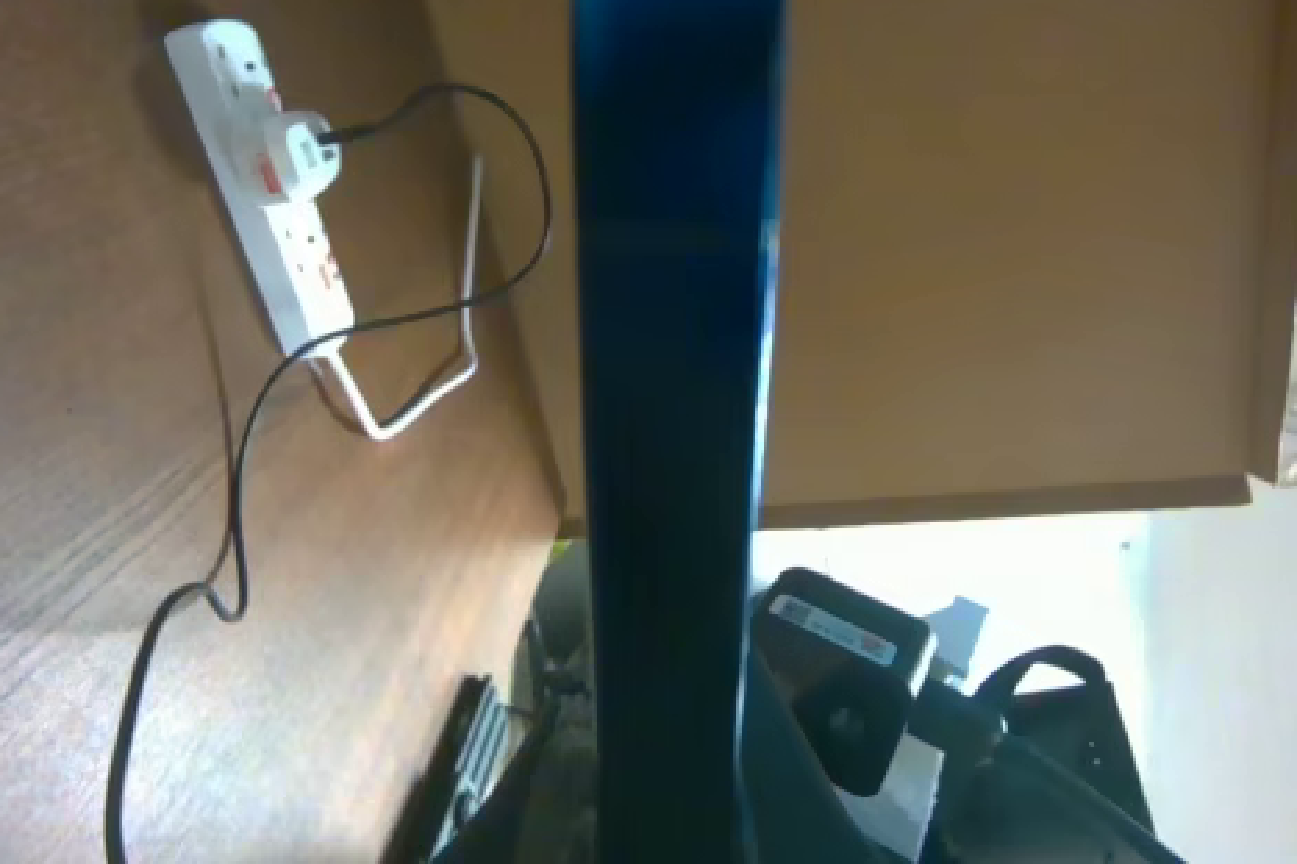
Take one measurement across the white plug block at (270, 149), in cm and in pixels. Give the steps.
Actual size ≈ 19.3 cm
Edges: (222, 21), (338, 325)
Size in the image = √((338 − 222)² + (325 − 21)²) = 325 px
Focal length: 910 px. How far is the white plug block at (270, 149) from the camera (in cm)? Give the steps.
Distance = focal length × actual size ÷ size in the image = 910 × 19.3 ÷ 325 = 54.0 cm
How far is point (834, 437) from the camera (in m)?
1.01
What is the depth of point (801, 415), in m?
1.00
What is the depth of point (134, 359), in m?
0.45
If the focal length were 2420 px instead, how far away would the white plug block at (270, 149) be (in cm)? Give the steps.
Distance = focal length × actual size ÷ size in the image = 2420 × 19.3 ÷ 325 = 143.7 cm
